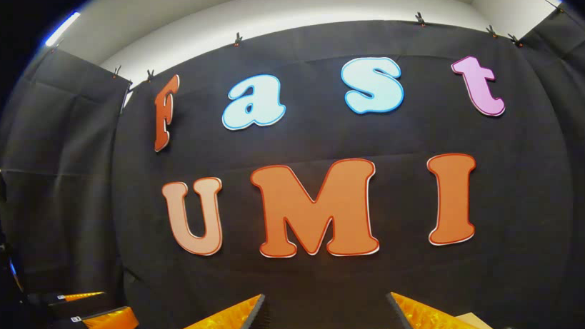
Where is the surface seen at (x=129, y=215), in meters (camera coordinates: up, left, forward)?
(-0.176, 0.608, 0.667)

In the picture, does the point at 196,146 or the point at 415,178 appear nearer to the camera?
the point at 415,178

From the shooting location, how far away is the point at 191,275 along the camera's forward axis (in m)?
0.67

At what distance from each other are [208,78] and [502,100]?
1.02 m

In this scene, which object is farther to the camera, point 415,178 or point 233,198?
point 233,198

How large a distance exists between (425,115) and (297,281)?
66.7cm

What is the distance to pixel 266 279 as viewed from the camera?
0.61 metres

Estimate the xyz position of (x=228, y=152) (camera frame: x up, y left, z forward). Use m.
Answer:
(0.045, 0.192, 0.676)

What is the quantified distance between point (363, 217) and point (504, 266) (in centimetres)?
57.0

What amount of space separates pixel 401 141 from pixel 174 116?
0.75 meters

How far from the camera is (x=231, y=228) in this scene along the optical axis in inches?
25.54

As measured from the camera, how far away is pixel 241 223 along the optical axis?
642 mm

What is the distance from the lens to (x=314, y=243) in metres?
0.58

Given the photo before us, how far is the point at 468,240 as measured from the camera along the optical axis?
48.9 cm

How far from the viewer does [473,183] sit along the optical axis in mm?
506

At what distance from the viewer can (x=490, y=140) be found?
0.51m
